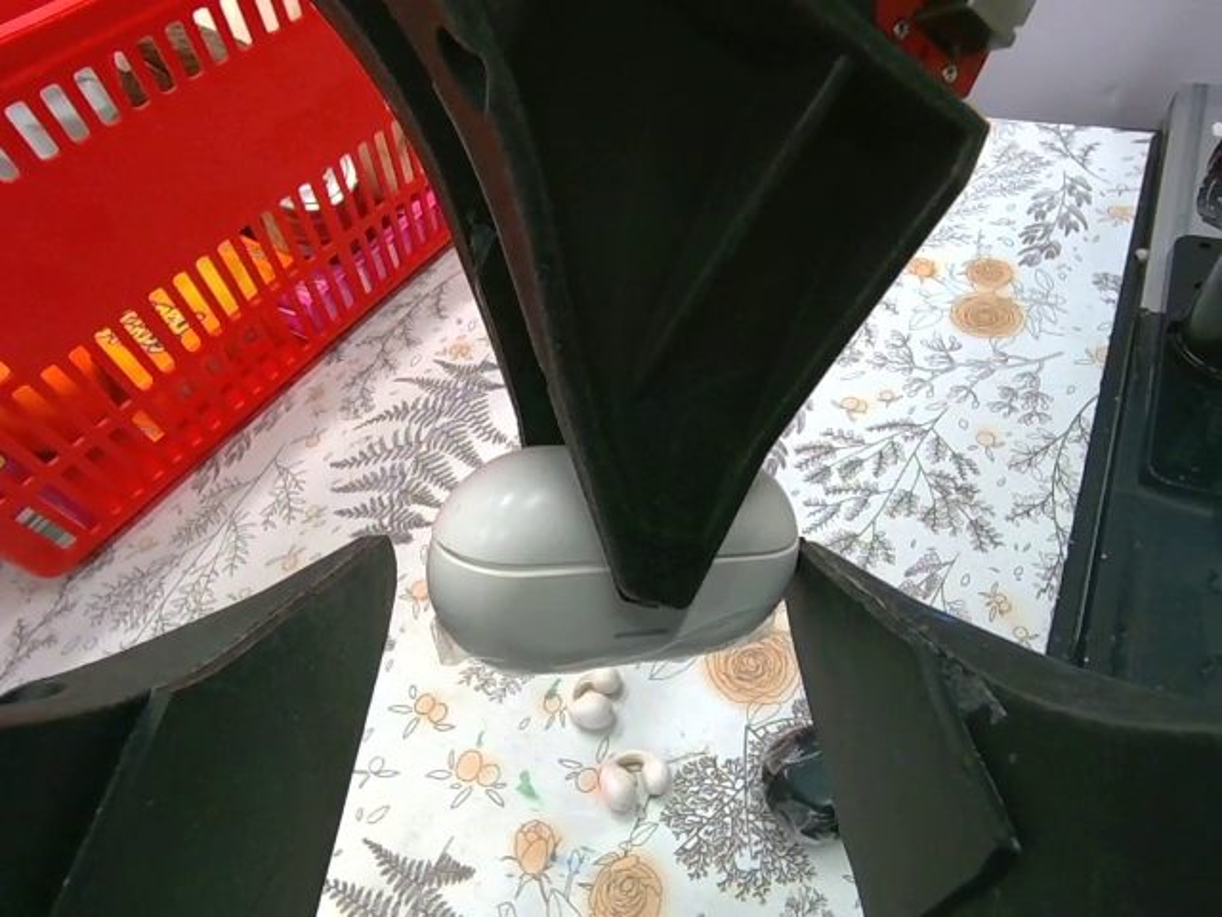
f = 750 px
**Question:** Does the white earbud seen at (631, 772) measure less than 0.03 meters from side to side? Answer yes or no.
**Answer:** Yes

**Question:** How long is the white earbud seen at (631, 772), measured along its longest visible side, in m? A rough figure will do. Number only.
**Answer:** 0.03

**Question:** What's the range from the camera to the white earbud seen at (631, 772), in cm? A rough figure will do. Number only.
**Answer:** 30

